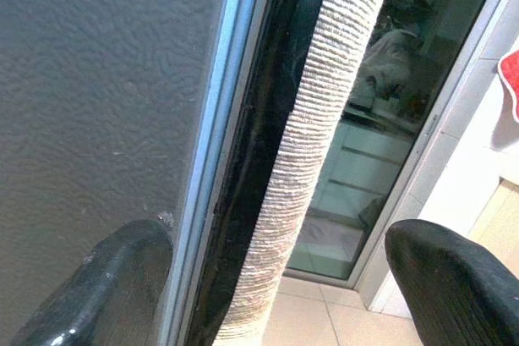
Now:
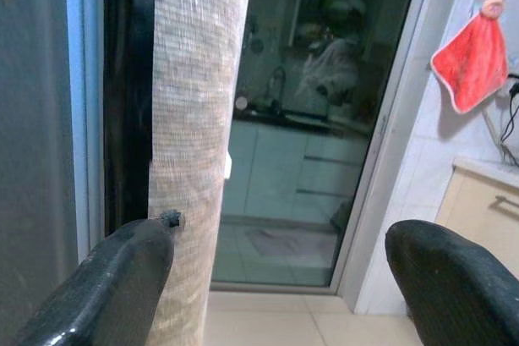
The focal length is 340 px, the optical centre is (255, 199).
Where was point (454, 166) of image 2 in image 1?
[501, 178]
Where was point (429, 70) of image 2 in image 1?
[495, 73]
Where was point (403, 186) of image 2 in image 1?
[442, 191]
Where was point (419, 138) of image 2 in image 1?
[470, 143]
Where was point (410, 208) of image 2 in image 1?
[445, 215]
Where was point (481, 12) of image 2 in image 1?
out of view
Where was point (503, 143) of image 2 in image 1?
out of view
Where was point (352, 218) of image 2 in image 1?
[383, 216]
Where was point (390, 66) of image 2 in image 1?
[451, 64]
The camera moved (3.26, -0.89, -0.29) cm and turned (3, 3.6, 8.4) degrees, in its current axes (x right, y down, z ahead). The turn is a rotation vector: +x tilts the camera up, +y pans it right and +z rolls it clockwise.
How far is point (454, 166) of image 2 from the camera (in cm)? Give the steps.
In image 1: (501, 178)
Lens distortion: small
Without the rotation = (501, 178) rotated by (-3, -3.6, -8.4) degrees = (465, 164)
Parallax in x = 465 - 454 = 11 px
Pixels from centre = 465 - 255 = 210 px
Depth = (focal length * move right - pixels from centre * move ahead) / parallax = (340 * 3.26 - 210 * (-0.29)) / 11 = (1108.4 - (-60.9)) / 11 = 1169.3 / 11 = 106.3 cm
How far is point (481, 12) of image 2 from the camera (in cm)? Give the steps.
In image 1: out of view, so can't triangulate
Estimated depth: about 92.0 cm
